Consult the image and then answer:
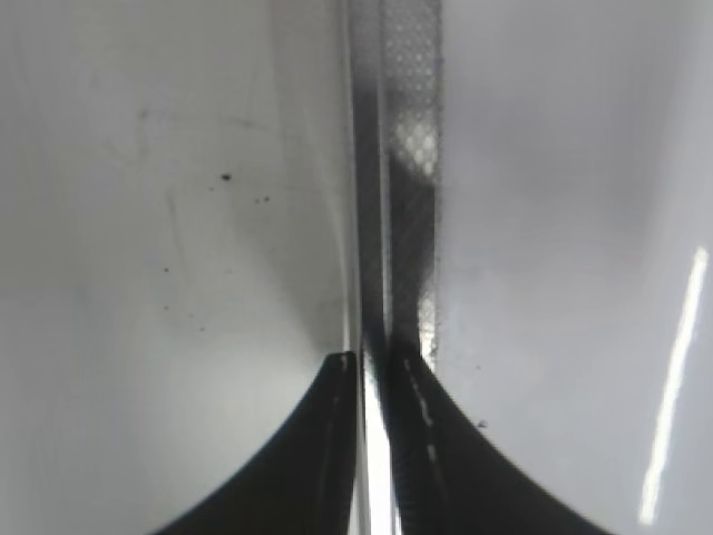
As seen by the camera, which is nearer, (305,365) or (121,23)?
(121,23)

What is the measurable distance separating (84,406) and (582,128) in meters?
0.13

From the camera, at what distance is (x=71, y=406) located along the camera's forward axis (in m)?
0.13

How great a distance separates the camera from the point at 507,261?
12.2 cm

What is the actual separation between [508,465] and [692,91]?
0.09 m

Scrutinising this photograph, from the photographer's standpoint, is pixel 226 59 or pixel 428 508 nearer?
pixel 428 508

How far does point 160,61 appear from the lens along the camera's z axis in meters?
0.10

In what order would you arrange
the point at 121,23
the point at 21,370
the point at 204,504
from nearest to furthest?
1. the point at 204,504
2. the point at 121,23
3. the point at 21,370

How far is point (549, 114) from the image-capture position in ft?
0.36

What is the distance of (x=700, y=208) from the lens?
122mm

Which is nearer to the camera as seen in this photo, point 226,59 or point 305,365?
point 226,59

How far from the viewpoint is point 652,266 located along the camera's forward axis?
0.415ft

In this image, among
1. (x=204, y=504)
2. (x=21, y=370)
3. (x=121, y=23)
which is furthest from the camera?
(x=21, y=370)

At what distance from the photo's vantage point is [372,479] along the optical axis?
138 millimetres

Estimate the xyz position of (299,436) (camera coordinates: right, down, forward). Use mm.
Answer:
(-9, 28, 84)

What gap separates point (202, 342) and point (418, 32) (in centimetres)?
8.1

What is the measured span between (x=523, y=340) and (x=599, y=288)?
0.02 meters

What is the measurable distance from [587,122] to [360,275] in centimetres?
5.7

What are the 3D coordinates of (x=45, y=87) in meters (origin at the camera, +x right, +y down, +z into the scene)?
(-0.058, -0.030, 0.104)

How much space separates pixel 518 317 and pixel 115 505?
0.11 metres

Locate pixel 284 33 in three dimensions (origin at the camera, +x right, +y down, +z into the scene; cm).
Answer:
(-1.3, -4.0, 10.2)

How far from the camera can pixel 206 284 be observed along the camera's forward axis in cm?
12.0

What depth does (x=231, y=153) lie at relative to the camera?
11.0 cm
